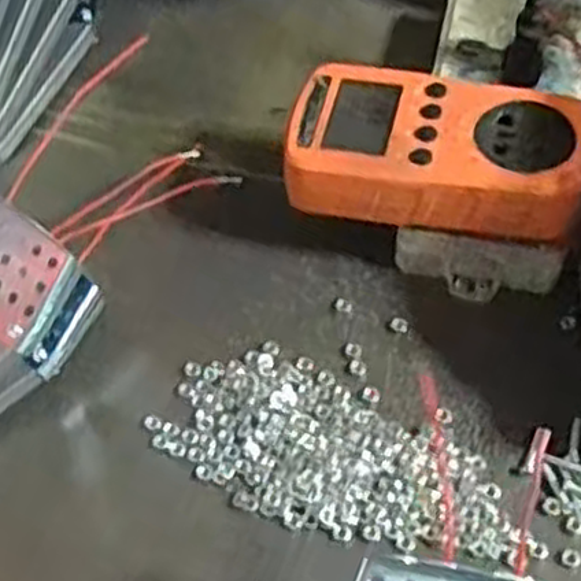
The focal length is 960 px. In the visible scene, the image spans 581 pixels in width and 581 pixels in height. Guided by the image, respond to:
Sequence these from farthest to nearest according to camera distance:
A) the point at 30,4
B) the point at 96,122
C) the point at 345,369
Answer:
the point at 96,122 > the point at 30,4 > the point at 345,369

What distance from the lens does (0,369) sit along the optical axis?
389 mm

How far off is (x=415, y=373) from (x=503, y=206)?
8.2cm

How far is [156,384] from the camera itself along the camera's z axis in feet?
1.393

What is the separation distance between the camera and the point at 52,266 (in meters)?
0.390

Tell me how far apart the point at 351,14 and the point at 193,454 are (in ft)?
0.947

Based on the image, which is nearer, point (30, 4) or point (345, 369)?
point (345, 369)

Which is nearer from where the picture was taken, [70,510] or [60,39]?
[70,510]

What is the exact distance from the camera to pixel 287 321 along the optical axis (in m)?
0.443

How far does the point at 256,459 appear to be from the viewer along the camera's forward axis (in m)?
0.400

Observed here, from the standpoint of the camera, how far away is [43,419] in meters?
0.418

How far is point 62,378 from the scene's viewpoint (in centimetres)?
42.8

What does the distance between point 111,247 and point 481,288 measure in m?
0.177

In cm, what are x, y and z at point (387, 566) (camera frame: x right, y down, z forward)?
(2.9, 8.4, 28.9)

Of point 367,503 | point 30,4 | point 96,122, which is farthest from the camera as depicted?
point 96,122

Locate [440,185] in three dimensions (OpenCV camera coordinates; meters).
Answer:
(0.062, -0.043, 0.405)

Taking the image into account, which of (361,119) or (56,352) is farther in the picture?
(361,119)

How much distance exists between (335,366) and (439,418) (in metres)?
0.052

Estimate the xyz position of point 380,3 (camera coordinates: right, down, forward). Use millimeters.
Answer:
(52, -167, 574)

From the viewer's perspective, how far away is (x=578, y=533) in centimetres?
37.9

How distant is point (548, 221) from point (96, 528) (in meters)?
0.226

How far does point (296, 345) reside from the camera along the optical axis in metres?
0.435

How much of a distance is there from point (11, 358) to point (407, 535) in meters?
0.174
